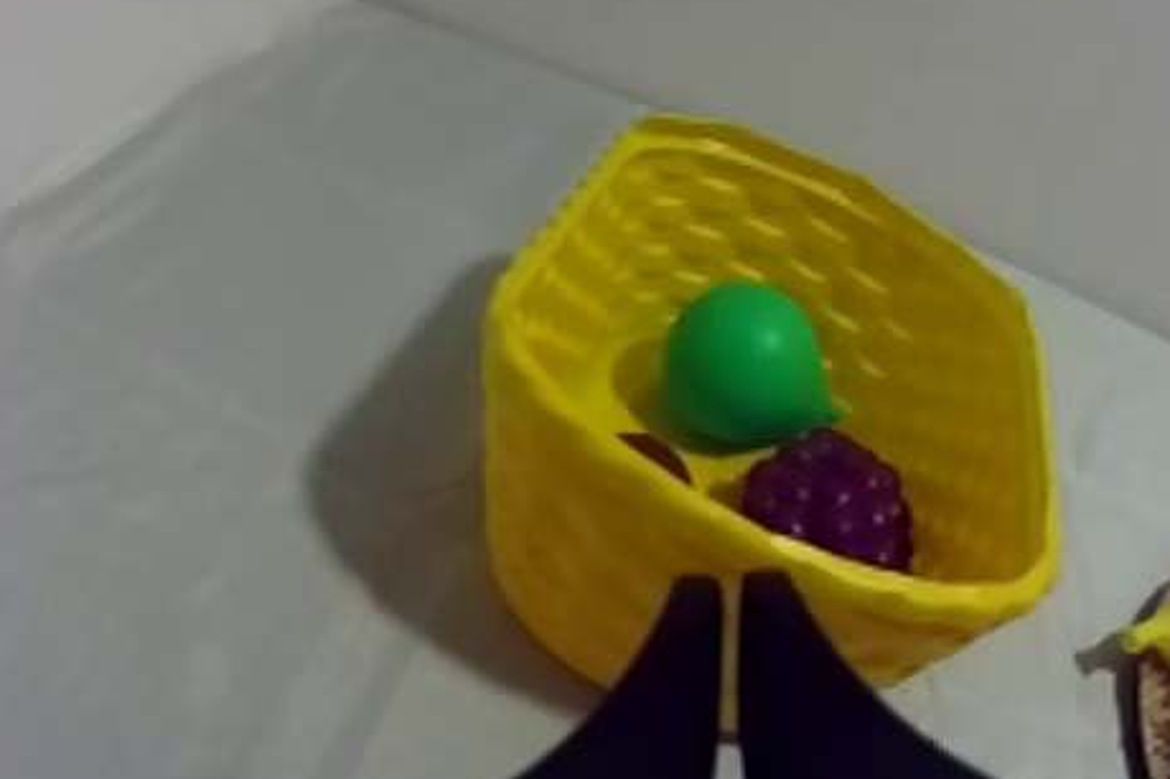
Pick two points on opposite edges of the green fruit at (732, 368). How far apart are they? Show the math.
True span ≈ 6.6 cm
Edges: (663, 389), (819, 344)
Span in the image = sqrt((819 - 663)^2 + (389 - 344)^2) = 162 px
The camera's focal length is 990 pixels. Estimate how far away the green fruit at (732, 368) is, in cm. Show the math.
Depth = focal length * true span / span in the image = 990 * 6.6 / 162 = 40.3 cm
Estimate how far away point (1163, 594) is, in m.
0.414
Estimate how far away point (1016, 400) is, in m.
0.361
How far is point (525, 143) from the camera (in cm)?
57.4
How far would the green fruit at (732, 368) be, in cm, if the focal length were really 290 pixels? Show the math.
Depth = focal length * true span / span in the image = 290 * 6.6 / 162 = 11.8 cm
